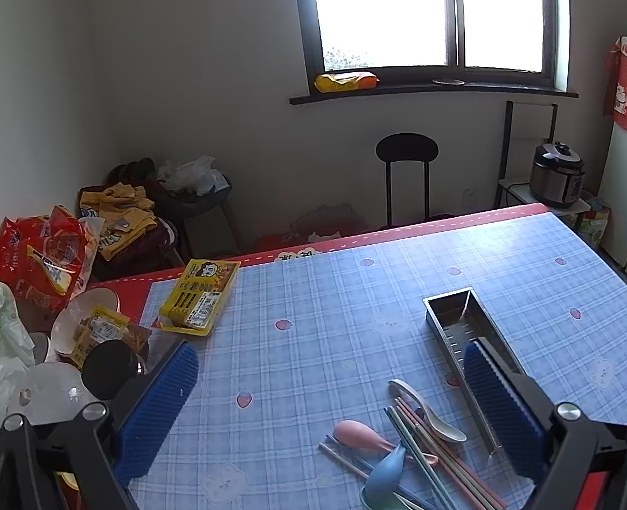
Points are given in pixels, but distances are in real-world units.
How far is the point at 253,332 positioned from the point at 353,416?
23.8 cm

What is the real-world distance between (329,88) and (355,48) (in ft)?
0.832

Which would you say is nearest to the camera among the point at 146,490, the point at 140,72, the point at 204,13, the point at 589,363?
the point at 146,490

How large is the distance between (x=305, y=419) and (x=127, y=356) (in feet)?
0.868

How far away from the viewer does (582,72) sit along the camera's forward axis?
1.185 metres

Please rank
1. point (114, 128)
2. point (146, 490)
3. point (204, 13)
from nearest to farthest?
point (146, 490) < point (204, 13) < point (114, 128)

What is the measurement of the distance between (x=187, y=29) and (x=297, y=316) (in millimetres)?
1136

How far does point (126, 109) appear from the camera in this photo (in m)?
1.106

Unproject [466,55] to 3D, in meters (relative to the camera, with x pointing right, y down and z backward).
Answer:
(0.736, -0.978, -1.282)

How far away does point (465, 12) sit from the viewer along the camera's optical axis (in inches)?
44.82

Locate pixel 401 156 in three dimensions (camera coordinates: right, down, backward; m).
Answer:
(0.345, -0.388, -1.239)

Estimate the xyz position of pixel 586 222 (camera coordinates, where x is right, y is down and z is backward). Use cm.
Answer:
(152.2, -17.6, -138.7)

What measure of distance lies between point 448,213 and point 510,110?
0.647 metres

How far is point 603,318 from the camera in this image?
45.1 cm

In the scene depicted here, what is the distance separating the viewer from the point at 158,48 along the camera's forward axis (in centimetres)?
100.0

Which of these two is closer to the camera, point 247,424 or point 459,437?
point 459,437

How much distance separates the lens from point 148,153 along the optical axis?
123.1 centimetres

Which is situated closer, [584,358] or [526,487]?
[526,487]

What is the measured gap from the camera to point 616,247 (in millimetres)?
1410

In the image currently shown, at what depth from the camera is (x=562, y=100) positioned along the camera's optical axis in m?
1.290

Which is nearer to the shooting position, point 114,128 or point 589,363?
point 589,363

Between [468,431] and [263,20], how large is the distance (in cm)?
136.6

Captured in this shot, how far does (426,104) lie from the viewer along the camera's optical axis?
1284 mm
